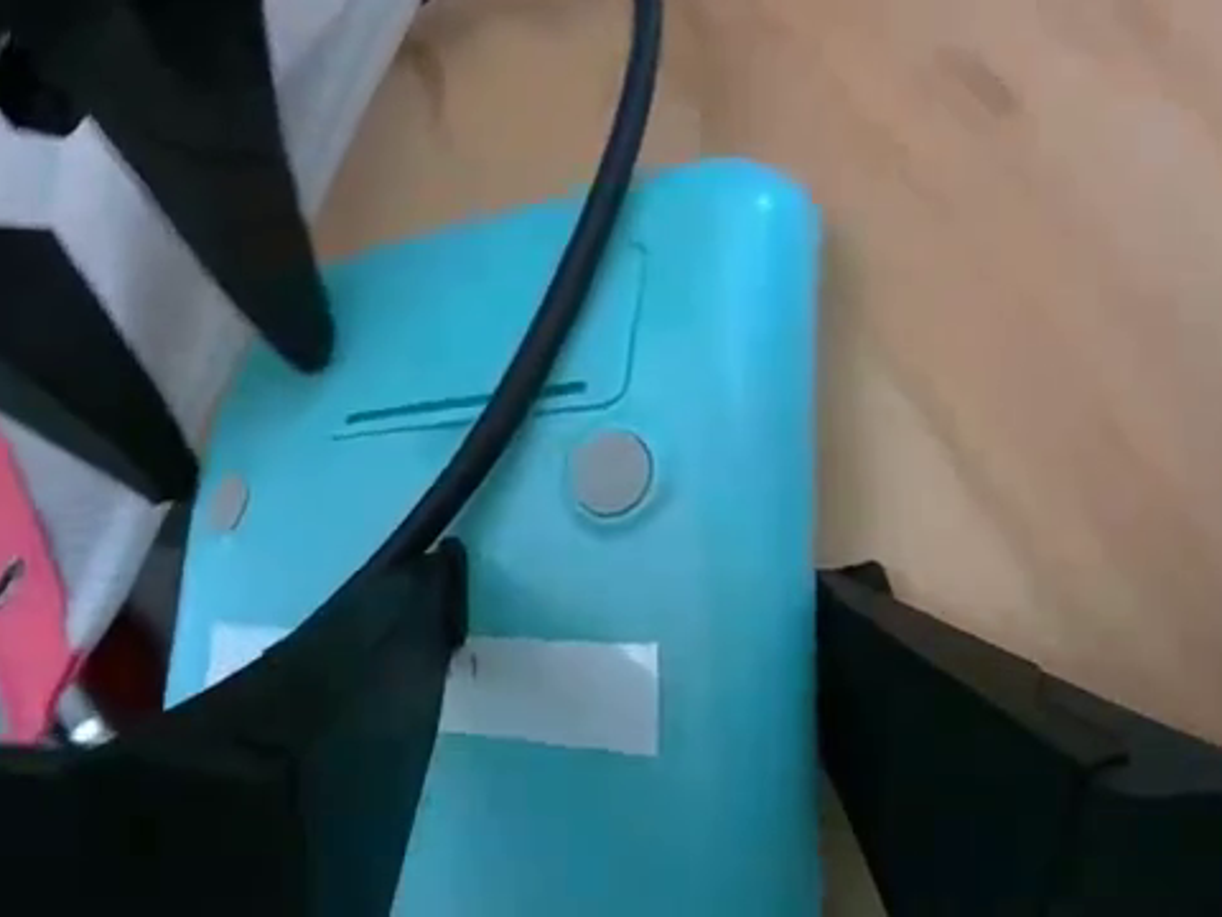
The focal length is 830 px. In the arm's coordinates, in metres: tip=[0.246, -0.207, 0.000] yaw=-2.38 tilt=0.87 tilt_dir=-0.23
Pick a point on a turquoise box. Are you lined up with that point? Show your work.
Turquoise box: pixel (579, 587)
Spot straight below the gripper: (609, 610)
Gap right in the picture ≈ 0.004 m
Gap up in the picture ≈ 0.000 m
Picture right, in the arm's axes = (cos(yaw), sin(yaw)) = (cos(-2.38), sin(-2.38)) = (-0.724, -0.690)
Picture up, in the arm's axes = (-sin(yaw), cos(yaw)) = (0.690, -0.724)
Move = gap right * picture right + gap up * picture up = 0.004 * (-0.724, -0.690) + 0.000 * (0.690, -0.724) = (-0.003, -0.003) m
New position = tip + move = (0.246, -0.207) + (-0.003, -0.003) = (0.243, -0.210) m
Length of the move = sqrt((-0.003)^2 + (-0.003)^2) = 0.004 m
Lined up (within 0.02 m)? 0.004 < 0.02, so yes
